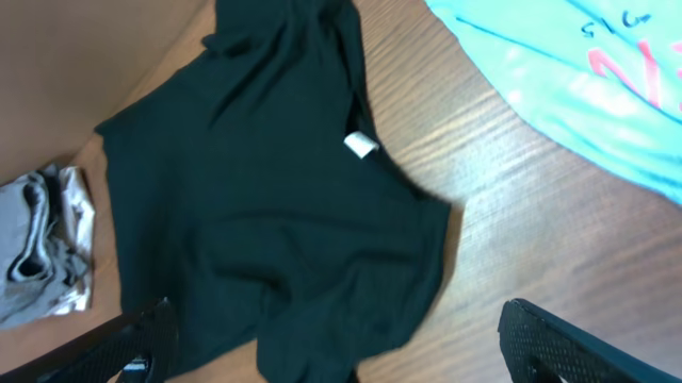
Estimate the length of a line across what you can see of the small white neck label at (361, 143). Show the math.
Real size ~ 2.7 cm
Endpoints: (351, 133), (369, 151)
Size in the image = sqrt((369 - 351)**2 + (151 - 133)**2) = 25 px
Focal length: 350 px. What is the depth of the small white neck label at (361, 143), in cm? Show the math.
Depth = focal length * real size / size in the image = 350 * 2.7 / 25 = 37.8 cm
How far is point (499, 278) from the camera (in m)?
0.30
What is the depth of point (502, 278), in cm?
30.3
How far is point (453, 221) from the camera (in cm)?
32.7
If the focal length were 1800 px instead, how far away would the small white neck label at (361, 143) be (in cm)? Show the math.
Depth = focal length * real size / size in the image = 1800 * 2.7 / 25 = 194.4 cm
